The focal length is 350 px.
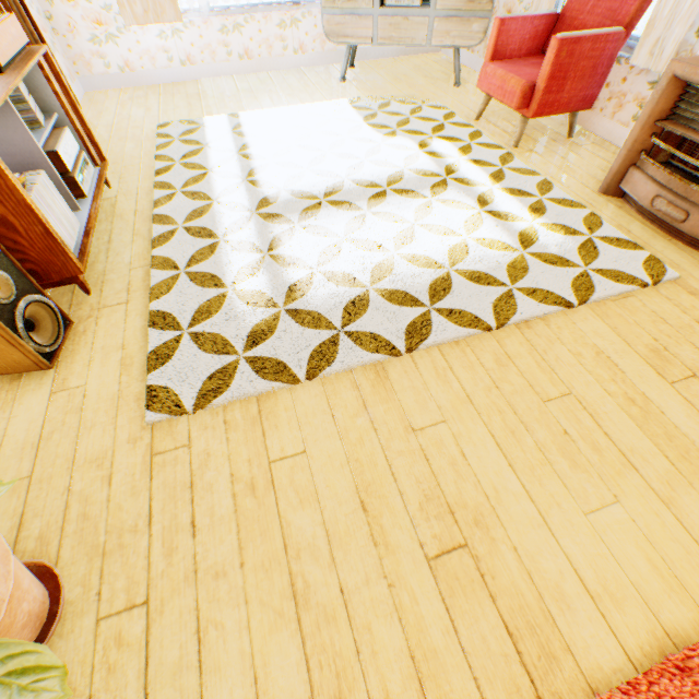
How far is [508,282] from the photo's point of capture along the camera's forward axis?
2270 millimetres

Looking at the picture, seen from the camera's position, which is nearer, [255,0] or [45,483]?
[45,483]

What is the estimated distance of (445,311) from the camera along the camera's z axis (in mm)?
2109

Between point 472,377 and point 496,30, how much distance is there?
12.1 feet

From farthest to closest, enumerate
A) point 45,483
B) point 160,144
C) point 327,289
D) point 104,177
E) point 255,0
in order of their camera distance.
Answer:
point 255,0, point 160,144, point 104,177, point 327,289, point 45,483

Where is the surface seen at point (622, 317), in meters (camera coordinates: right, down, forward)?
(1.65, -0.19, 2.11)

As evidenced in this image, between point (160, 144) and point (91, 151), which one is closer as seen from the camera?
point (91, 151)

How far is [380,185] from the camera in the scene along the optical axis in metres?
3.07

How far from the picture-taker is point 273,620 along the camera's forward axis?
4.08 feet

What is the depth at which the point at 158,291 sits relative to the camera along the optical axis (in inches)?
89.6

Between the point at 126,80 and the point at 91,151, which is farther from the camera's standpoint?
the point at 126,80

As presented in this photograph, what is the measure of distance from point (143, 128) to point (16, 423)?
3.76 metres

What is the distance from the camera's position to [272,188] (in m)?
3.07

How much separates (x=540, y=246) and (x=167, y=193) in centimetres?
306

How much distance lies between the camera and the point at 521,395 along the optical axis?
5.87ft

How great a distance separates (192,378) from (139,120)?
4.06 metres

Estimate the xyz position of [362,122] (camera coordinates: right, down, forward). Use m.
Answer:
(0.14, -2.58, 3.97)

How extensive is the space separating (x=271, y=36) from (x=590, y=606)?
6879 mm

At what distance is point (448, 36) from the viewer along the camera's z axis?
14.2 ft

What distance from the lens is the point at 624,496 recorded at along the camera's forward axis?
1482mm

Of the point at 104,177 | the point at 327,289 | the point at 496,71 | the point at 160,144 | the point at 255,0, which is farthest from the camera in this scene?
the point at 255,0

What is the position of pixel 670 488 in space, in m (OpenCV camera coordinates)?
(1.37, 0.60, 1.50)

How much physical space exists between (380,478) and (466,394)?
63 centimetres
